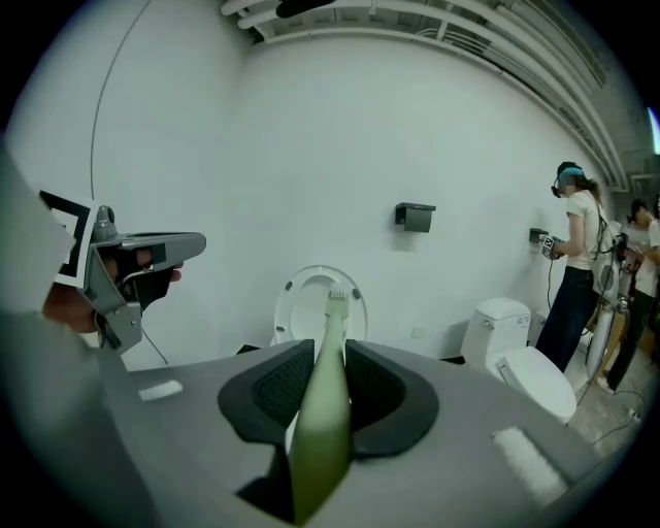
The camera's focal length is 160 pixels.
Can you tell how far pixel 441,293 is from the camera? [m] Number only. -> 0.807
Report the depth value at the black box @ 415,217. [m] Number only. -> 0.660
Give me the range from the camera to pixel 253,205. [m] Number only. -> 0.835
distance camera pixel 237,185
[m] Number only. -> 0.820
